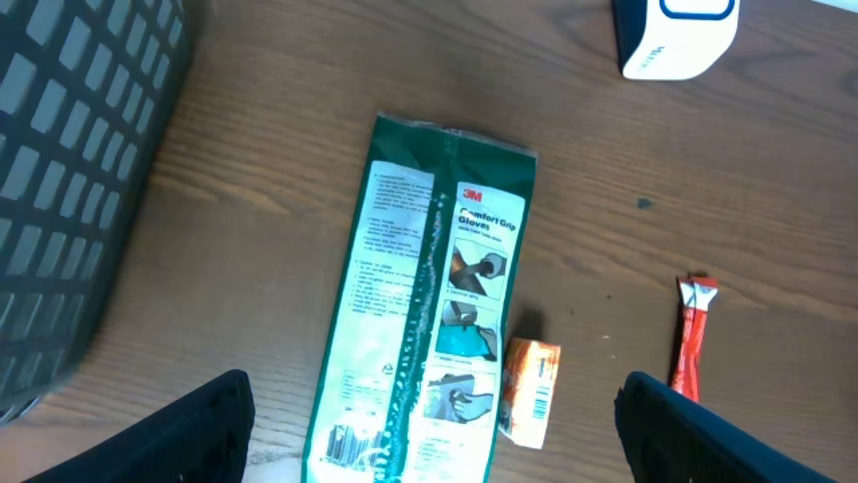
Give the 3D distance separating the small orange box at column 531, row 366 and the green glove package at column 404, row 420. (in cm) About 10.0 centimeters.
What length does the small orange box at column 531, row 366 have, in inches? About 2.9 inches.
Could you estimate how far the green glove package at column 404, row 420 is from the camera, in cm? About 31.1 centimeters.
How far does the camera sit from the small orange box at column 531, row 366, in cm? About 32.1 centimeters.
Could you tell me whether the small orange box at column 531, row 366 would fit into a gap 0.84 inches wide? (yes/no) No.
